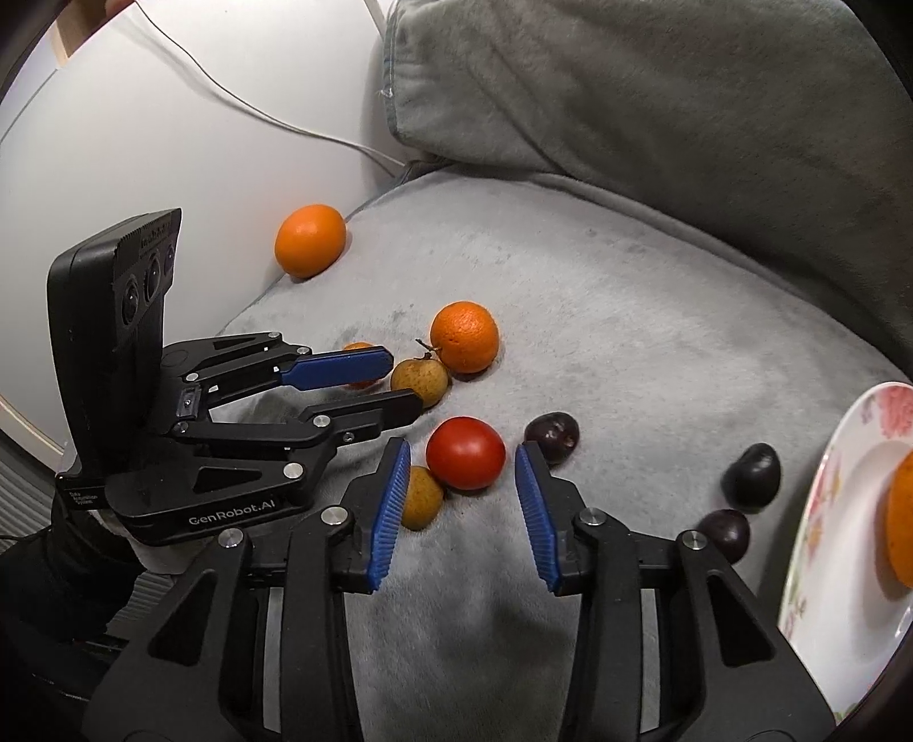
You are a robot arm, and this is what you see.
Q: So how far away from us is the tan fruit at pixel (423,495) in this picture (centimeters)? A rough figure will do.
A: about 14 centimeters
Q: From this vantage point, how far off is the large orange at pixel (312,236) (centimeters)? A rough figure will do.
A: about 28 centimeters
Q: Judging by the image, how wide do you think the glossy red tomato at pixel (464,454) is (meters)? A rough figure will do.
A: about 0.03 meters
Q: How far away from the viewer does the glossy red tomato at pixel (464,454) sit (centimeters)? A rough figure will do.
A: about 14 centimeters
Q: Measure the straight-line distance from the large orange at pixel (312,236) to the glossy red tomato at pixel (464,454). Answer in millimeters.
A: about 246 millimeters
